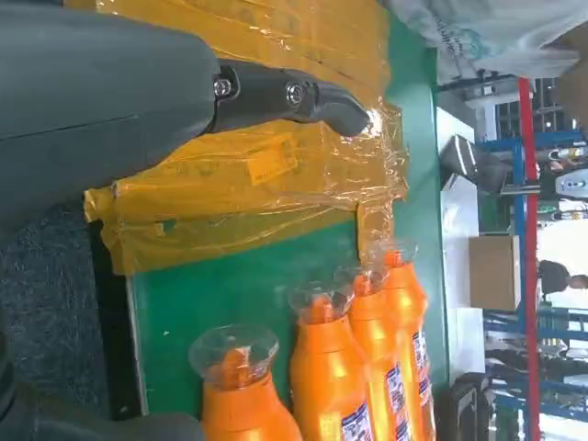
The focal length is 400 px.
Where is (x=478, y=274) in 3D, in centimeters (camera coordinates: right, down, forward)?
(53.6, 15.7, 116.5)

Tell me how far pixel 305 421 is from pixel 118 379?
17.5 cm

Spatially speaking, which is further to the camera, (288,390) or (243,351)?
(288,390)

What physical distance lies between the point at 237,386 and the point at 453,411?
0.70 m

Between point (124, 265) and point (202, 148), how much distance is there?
0.10 metres

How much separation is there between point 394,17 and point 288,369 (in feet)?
1.91

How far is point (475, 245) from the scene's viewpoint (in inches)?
46.57

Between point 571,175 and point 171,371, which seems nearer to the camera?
point 171,371

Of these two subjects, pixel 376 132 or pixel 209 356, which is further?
pixel 376 132

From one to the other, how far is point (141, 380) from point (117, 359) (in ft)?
0.07

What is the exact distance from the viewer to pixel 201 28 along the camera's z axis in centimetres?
29.7

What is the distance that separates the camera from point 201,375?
26.5 centimetres

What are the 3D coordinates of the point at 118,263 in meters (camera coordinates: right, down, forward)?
(-0.110, 0.027, 0.240)

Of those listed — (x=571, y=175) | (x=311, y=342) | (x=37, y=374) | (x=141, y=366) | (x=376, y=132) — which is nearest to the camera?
(x=141, y=366)

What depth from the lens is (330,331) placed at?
35.5 centimetres

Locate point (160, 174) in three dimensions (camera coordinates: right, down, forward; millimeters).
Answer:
(-89, -31, 258)

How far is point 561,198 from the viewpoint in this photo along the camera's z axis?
3.18 m

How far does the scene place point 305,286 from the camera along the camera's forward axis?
407 mm

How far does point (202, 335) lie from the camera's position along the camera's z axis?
288mm

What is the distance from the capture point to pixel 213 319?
301mm

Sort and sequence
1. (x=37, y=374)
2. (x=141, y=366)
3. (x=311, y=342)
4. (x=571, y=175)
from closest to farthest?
(x=141, y=366) < (x=311, y=342) < (x=37, y=374) < (x=571, y=175)

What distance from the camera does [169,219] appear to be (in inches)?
10.47
